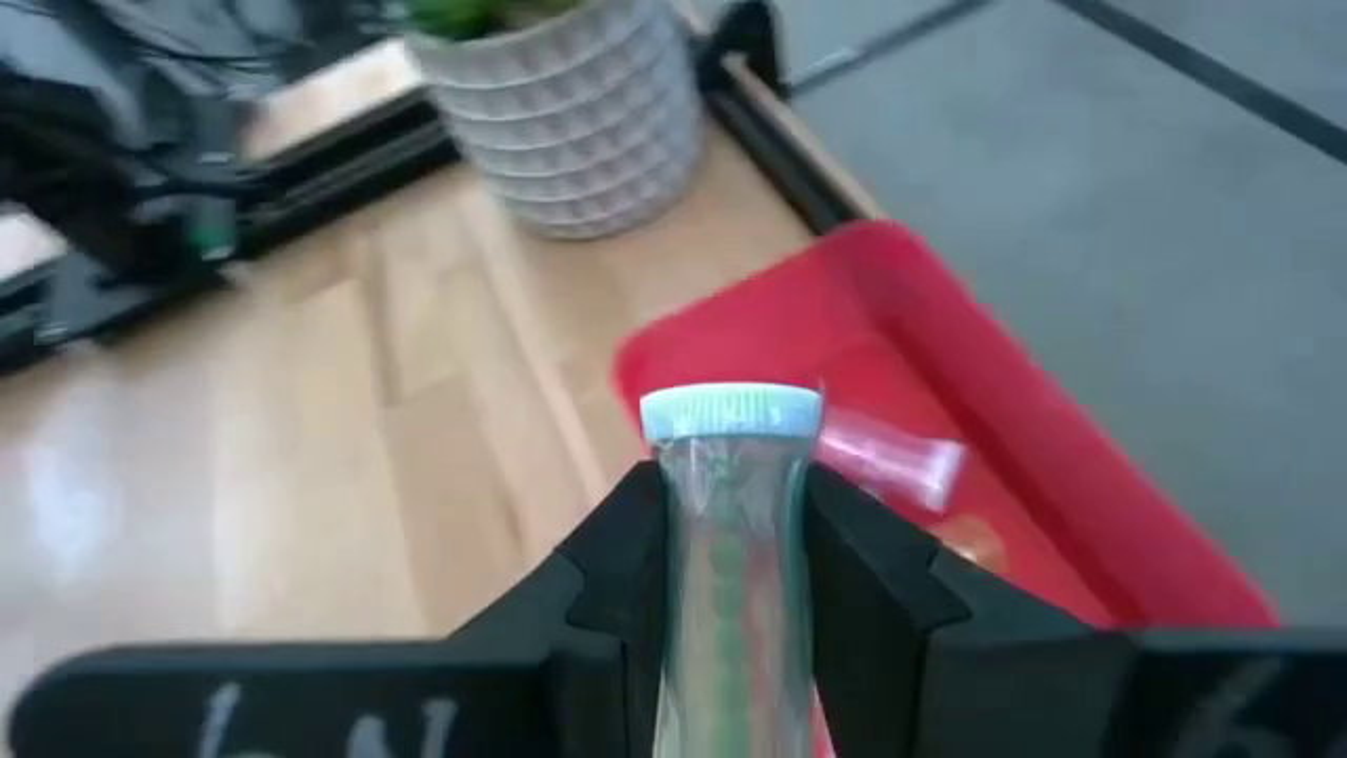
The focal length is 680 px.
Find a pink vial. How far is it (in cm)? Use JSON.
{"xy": [891, 455], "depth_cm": 25.1}
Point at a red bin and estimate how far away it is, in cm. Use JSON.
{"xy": [990, 485], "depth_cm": 25.3}
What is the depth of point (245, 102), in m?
0.524
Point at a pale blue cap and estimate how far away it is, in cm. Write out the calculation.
Pixel: (733, 411)
Endpoints: (643, 416), (821, 406)
Span in the image = √((821 - 643)² + (416 - 406)²) = 178 px
Real span ≈ 2.6 cm
Depth = focal length × real span / span in the image = 680 × 2.6 / 178 = 9.9 cm
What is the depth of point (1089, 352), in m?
1.035
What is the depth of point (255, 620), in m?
0.302
